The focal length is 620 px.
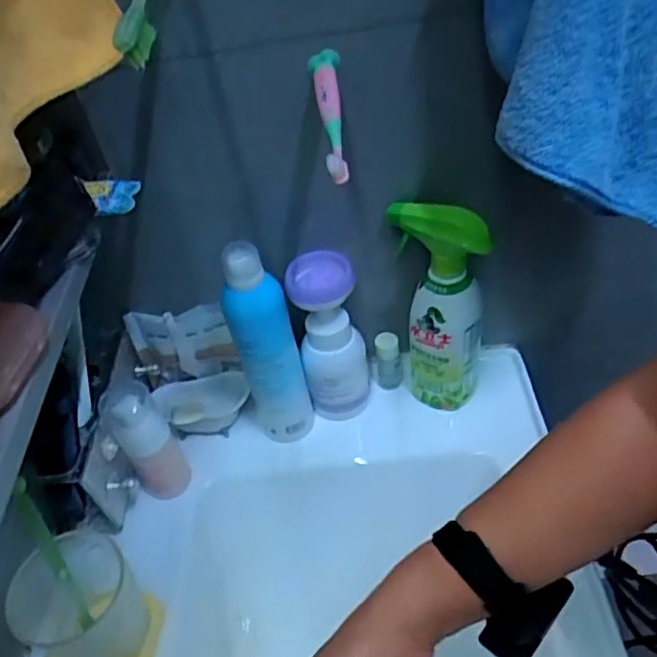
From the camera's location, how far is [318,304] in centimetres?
57.7

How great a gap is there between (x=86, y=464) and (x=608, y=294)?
56.4 cm

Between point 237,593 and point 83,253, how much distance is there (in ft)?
1.360

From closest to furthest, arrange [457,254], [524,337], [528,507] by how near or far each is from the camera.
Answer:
[528,507] → [457,254] → [524,337]

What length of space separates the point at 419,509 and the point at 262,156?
0.388m

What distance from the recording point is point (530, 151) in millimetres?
390

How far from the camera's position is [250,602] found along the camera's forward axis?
2.197 ft

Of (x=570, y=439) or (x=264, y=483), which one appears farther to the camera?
(x=264, y=483)

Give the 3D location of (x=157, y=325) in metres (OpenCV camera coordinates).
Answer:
(-0.181, -0.004, 0.660)

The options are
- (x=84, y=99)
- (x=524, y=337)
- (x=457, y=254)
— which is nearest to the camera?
(x=84, y=99)

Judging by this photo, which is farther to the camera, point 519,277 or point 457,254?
point 519,277

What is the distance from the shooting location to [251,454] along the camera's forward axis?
2.187 ft

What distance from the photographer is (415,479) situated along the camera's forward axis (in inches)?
25.34

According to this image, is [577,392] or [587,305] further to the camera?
[577,392]

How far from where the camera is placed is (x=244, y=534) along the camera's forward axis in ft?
2.195

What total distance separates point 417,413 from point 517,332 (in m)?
0.157

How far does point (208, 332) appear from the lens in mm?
669

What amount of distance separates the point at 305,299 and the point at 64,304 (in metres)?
0.221

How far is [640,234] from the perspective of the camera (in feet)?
2.065

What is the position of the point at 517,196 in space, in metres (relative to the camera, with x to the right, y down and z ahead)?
(0.173, -0.121, 0.572)

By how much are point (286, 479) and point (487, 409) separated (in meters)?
0.227

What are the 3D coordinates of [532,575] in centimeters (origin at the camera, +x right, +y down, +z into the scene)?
(12.9, 15.6, 39.3)

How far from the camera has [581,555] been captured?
388mm
